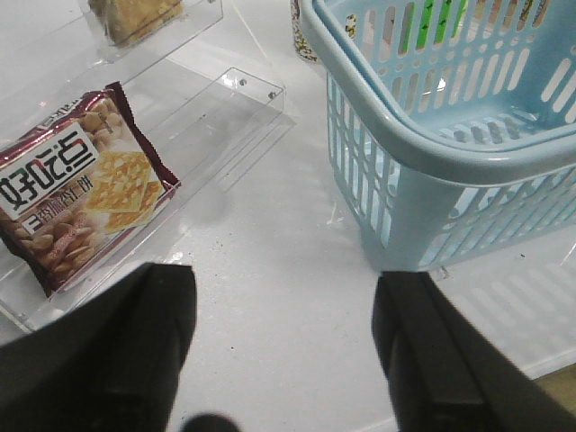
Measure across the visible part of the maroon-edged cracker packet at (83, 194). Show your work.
Real size ~ 11.6 cm
Edge pixels: (35, 127), (118, 242)
Size in the image = sqrt((118 - 35)**2 + (242 - 127)**2) = 142 px
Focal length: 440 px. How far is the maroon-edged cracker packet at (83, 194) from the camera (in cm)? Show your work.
Distance = focal length * real size / size in the image = 440 * 11.6 / 142 = 35.9 cm
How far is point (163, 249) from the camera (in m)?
0.415
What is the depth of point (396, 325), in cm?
9.4
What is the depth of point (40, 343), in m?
0.075
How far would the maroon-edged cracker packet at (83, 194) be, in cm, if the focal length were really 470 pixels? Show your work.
Distance = focal length * real size / size in the image = 470 * 11.6 / 142 = 38.4 cm
